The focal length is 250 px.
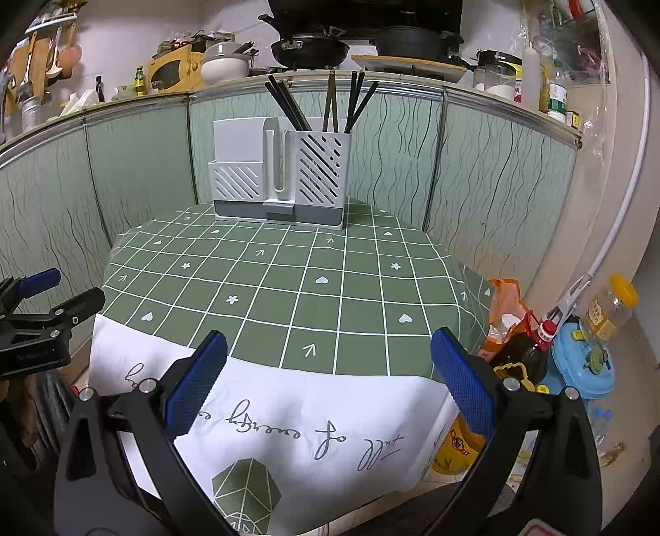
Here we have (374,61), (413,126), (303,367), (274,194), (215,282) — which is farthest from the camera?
(374,61)

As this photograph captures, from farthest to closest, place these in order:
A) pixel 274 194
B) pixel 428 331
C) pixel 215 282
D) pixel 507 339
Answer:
pixel 507 339 > pixel 274 194 > pixel 215 282 > pixel 428 331

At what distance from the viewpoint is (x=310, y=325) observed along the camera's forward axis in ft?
0.83

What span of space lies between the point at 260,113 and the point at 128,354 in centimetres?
76.3

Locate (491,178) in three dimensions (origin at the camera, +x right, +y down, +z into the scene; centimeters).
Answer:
(44.3, -23.0, 55.5)

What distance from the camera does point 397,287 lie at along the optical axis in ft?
1.01

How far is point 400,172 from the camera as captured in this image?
658 millimetres

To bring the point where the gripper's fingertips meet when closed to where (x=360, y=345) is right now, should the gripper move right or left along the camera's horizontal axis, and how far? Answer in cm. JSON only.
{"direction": "right", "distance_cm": 3.1}

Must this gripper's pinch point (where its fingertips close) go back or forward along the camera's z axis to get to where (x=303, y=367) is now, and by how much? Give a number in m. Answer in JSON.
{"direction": "forward", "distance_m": 0.082}

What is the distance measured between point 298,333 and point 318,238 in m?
0.19

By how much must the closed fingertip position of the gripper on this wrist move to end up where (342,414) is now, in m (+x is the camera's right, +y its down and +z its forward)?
(0.011, 0.081, 0.043)

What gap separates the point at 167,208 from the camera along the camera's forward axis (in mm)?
829

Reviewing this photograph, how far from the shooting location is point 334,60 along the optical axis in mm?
773

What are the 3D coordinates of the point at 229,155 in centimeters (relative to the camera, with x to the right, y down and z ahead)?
(-17.0, -18.8, 38.8)

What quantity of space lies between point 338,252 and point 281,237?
0.10 metres

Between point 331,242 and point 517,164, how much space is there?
22.47 inches

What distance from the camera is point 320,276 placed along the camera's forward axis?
0.32 meters

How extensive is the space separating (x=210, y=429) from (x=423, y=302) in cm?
25.9

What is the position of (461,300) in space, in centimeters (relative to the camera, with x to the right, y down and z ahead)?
(17.1, 4.7, 29.1)

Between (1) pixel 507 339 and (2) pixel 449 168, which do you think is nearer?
(1) pixel 507 339

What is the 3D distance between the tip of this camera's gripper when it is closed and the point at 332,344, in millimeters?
113

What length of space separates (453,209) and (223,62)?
2.961 feet

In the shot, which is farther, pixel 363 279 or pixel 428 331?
pixel 363 279

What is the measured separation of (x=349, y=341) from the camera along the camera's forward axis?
238 millimetres

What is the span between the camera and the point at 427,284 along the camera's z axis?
0.31m

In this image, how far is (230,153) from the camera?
1.268 feet

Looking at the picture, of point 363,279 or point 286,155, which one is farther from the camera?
point 286,155
